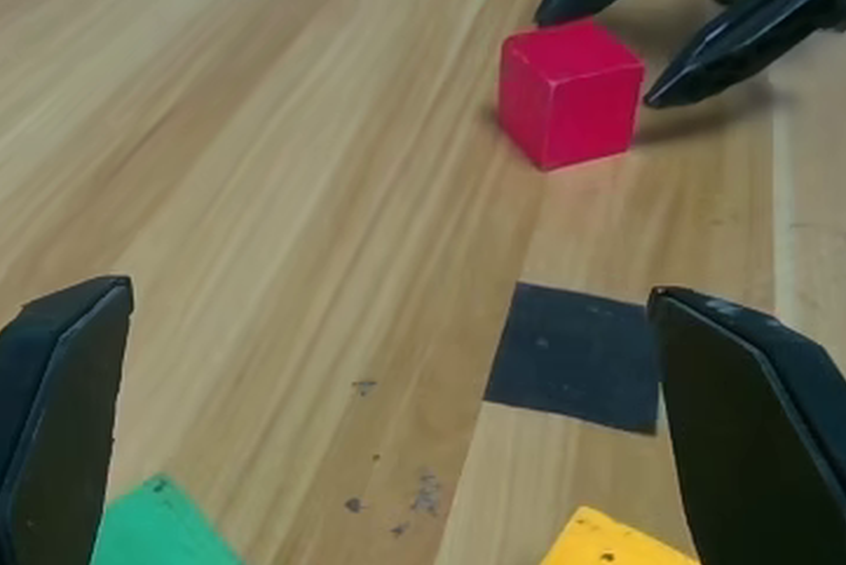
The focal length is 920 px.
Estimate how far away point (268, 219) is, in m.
0.348
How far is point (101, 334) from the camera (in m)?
0.110
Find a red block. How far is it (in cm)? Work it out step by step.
Pixel: (572, 83)
Edge pixels: (497, 108), (640, 81)
Apparent size = √((640 - 497)² + (108 - 81)²) = 146 px
True size ≈ 5.7 cm
Distance from the camera = focal length · true size / apparent size = 920 · 5.7 / 146 = 35.9 cm
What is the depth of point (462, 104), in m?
0.404
